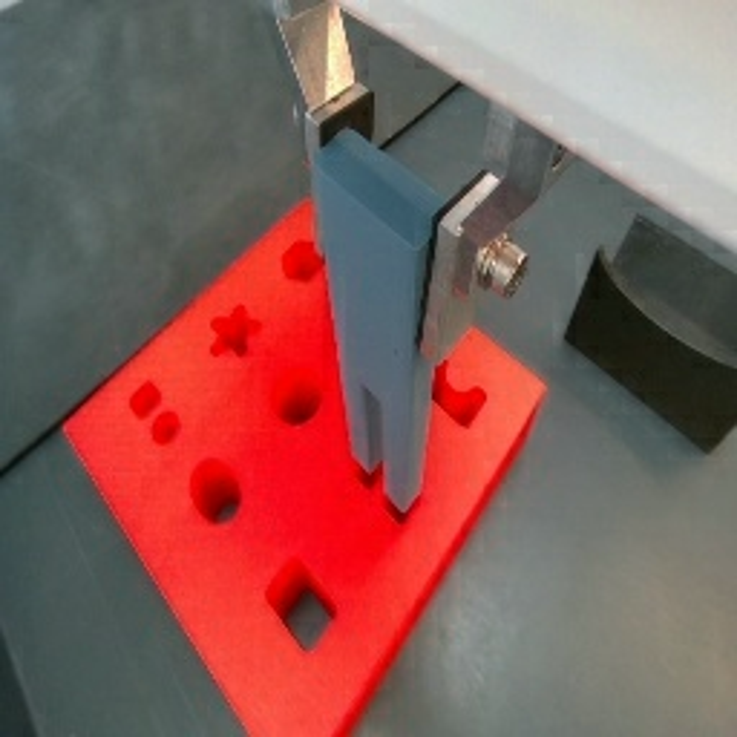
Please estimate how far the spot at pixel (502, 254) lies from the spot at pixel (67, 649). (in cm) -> 31.8 cm
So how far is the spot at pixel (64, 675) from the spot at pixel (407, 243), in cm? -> 30.2 cm
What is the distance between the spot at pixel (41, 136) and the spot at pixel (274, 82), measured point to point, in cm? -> 19.7 cm
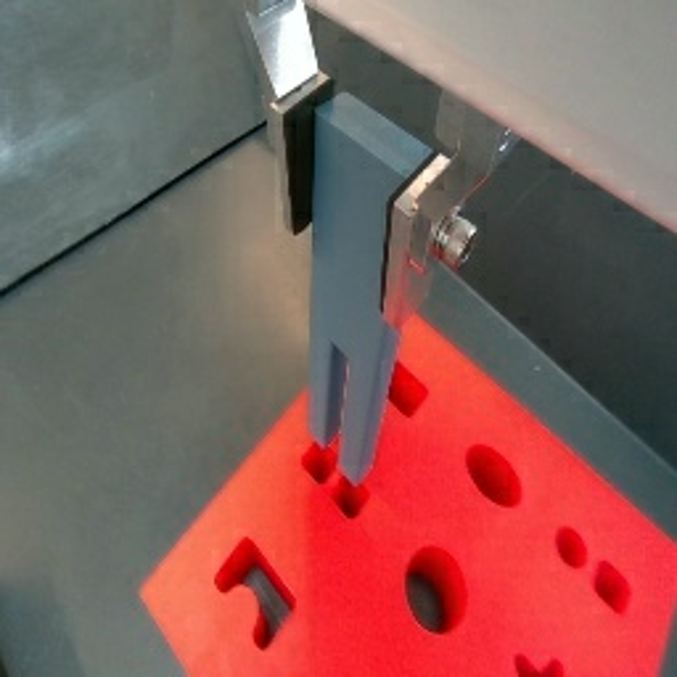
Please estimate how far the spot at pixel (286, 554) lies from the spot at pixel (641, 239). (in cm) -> 28.8 cm
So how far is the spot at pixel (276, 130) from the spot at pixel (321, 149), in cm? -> 1.5 cm
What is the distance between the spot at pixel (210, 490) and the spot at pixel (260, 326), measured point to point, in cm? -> 11.5 cm
